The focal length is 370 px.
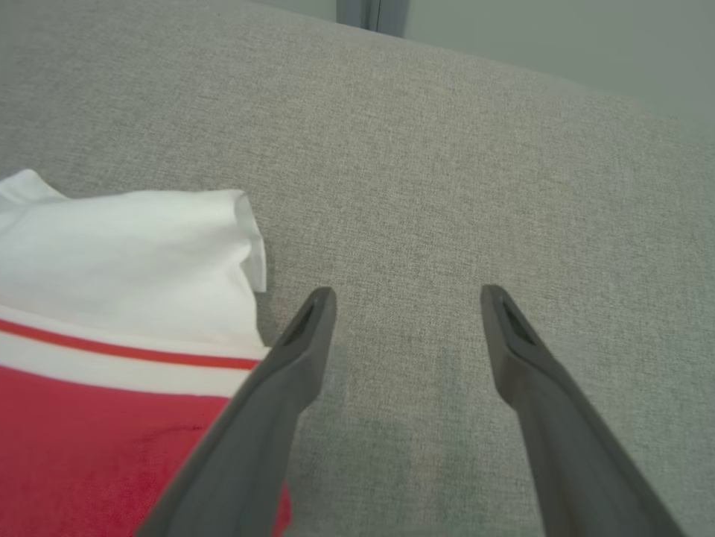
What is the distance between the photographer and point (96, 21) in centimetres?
23.5

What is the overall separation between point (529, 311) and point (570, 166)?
107mm

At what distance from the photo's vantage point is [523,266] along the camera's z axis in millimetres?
189

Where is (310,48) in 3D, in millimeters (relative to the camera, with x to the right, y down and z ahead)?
(-31, -146, 245)

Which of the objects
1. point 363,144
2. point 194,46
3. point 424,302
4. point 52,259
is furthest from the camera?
point 194,46

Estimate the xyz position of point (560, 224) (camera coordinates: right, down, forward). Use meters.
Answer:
(0.118, -0.025, 0.202)

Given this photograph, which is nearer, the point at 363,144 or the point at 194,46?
the point at 363,144

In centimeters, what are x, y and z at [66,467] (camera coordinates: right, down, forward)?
(-8.6, 5.9, 11.3)

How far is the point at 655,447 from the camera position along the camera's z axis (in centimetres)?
16.2

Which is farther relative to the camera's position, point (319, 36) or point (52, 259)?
point (319, 36)

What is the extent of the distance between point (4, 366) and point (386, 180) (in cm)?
17.0

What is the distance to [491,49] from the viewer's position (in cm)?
57.5

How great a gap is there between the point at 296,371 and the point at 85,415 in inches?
3.24

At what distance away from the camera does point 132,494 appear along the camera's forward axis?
0.114 m

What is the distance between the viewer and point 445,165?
0.211 m

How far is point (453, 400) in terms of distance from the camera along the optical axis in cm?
16.2

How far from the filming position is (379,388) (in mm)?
161

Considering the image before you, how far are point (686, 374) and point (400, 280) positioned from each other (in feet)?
0.535

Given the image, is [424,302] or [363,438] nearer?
[363,438]

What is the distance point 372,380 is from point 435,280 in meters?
0.057

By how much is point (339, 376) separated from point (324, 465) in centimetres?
3.5

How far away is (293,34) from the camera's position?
25.0 cm

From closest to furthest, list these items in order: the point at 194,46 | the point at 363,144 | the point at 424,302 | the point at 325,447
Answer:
the point at 325,447 → the point at 424,302 → the point at 363,144 → the point at 194,46
